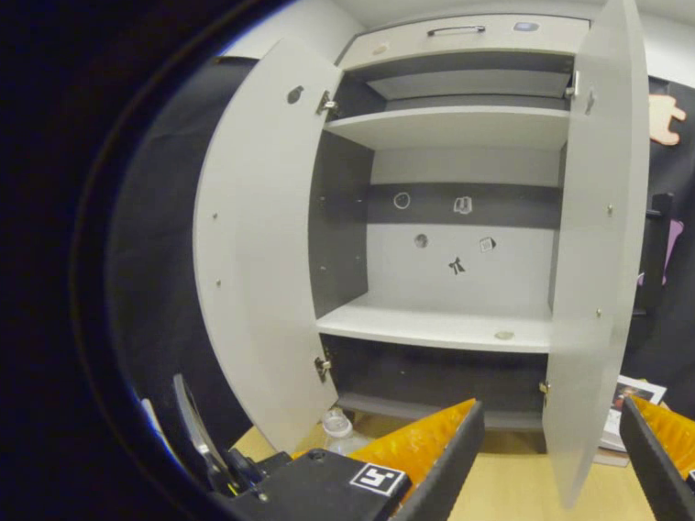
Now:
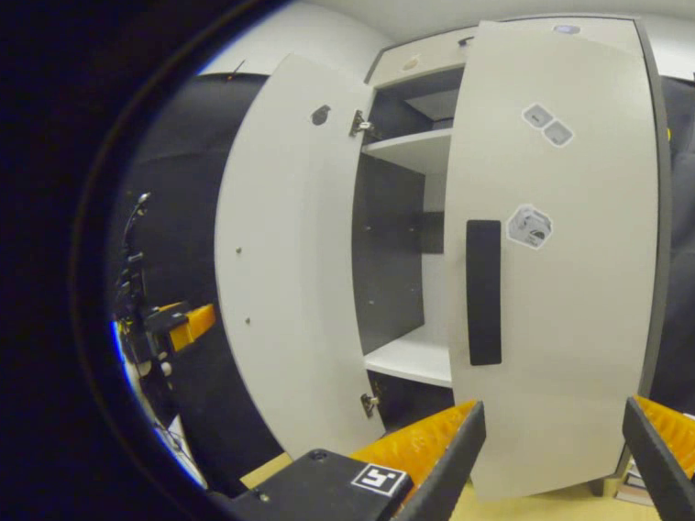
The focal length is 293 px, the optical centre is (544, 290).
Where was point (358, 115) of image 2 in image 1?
[325, 95]
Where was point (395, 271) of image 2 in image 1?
[343, 240]
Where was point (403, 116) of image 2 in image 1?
[362, 96]
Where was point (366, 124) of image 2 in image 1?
[331, 103]
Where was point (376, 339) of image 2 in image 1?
[326, 304]
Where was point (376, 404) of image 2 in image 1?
[328, 369]
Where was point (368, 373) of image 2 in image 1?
[320, 337]
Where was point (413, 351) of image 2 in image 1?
[365, 316]
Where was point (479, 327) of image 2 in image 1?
moved
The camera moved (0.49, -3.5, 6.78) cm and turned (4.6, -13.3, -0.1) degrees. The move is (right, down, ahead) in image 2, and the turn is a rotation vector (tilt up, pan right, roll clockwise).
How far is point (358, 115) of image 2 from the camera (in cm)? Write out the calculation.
Same point in image 1: (325, 95)
Lens distortion: too large to triangulate
Depth: about 34.6 cm
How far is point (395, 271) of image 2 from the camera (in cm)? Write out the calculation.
Same point in image 1: (343, 240)
Lens distortion: too large to triangulate
Depth: about 57.6 cm
